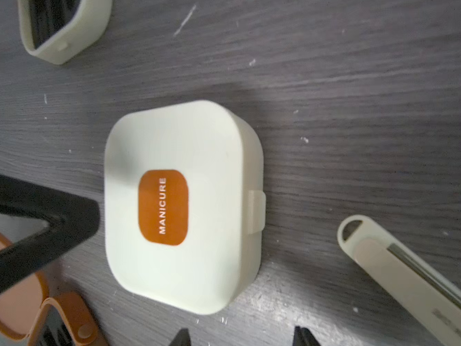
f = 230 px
Sweeping left in the camera image, does the gripper travel away from or toward the cream-handled clipper?
A: away from
B: toward
A: away from
Scanning this image left to right, as in English, would you reach the cream-handled clipper after or before the centre?
A: after
B: before
A: after
